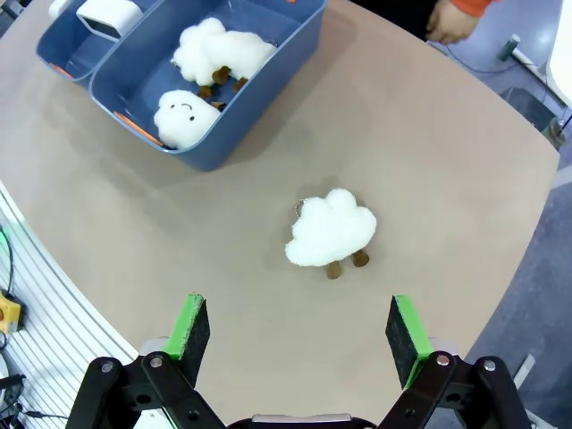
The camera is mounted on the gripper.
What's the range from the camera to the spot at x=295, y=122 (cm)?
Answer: The depth is 40.3 centimetres.
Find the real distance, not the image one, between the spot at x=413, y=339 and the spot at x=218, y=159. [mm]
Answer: They're about 324 millimetres apart.
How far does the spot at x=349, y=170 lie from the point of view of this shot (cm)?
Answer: Estimated at 39.0 centimetres.
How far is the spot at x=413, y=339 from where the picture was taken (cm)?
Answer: Approximately 10.1 centimetres.
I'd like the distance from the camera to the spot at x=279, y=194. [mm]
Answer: Somewhere near 392 millimetres.
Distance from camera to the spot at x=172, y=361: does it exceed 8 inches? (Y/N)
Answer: N
